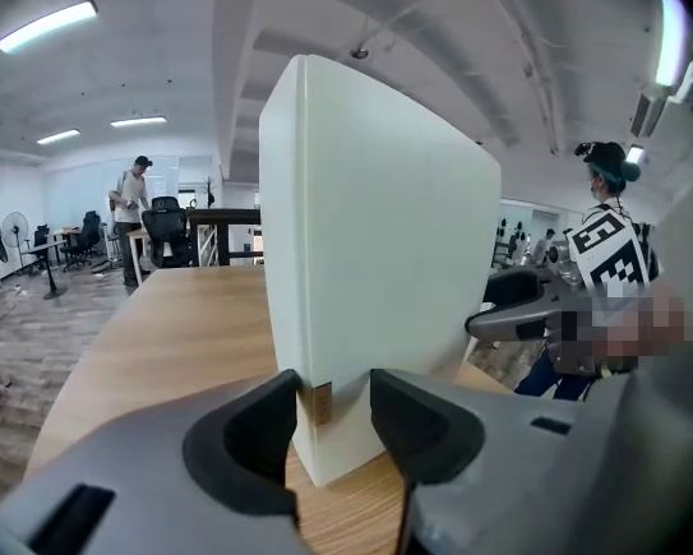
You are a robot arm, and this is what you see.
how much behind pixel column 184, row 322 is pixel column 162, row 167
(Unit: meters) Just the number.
2.60
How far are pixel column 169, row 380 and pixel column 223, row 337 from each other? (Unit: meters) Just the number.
0.15
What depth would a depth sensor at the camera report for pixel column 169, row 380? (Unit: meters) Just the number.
0.23
